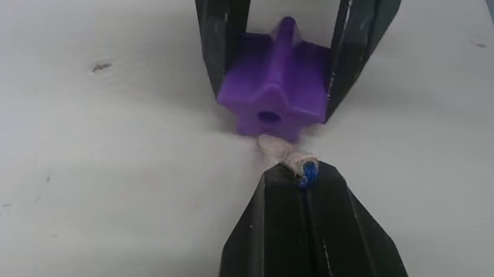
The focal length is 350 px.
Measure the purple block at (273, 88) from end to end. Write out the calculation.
Actual size ≈ 3.8 cm
Opposite edges: (267, 134), (283, 19)
Size in the image = √((283 − 267)² + (134 − 19)²) = 116 px
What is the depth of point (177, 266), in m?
0.10
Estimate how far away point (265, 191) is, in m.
0.07
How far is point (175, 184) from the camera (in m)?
0.11
